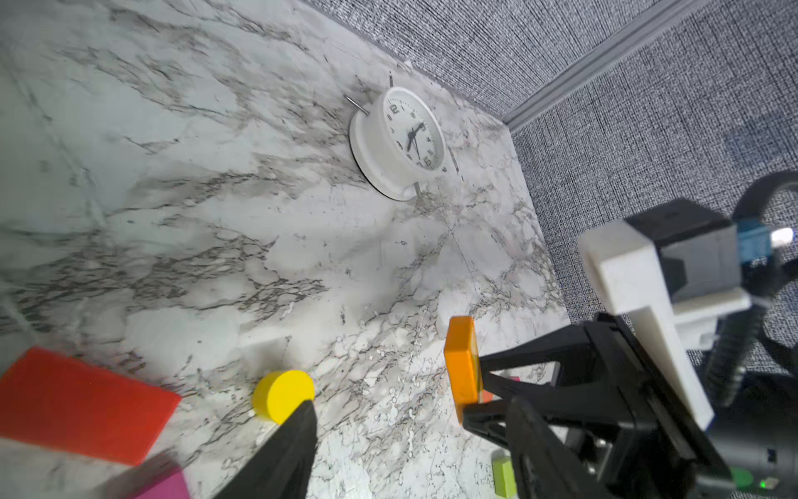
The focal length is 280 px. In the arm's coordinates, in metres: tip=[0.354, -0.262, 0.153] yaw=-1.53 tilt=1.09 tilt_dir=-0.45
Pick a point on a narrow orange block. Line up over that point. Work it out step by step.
Narrow orange block: at (461, 356)
Spot straight below the gripper: (282, 408)
Gap right in the image ~ 0.054 m
Gap up in the image ~ 0.024 m
Image right, in the arm's axes = (cos(yaw), sin(yaw)) = (cos(-1.53), sin(-1.53)) = (0.041, -0.999)
Image up, in the arm's axes = (-sin(yaw), cos(yaw)) = (0.999, 0.041)
Move = gap right * image right + gap up * image up = 0.054 * (0.041, -0.999) + 0.024 * (0.999, 0.041) = (0.026, -0.053) m
Target = tip + move = (0.354, -0.262) + (0.026, -0.053) = (0.380, -0.315) m
Length of the move = sqrt(0.026**2 + (-0.053)**2) = 0.059 m
Lined up already (within 0.02 m)? 0.059 >= 0.02, so no
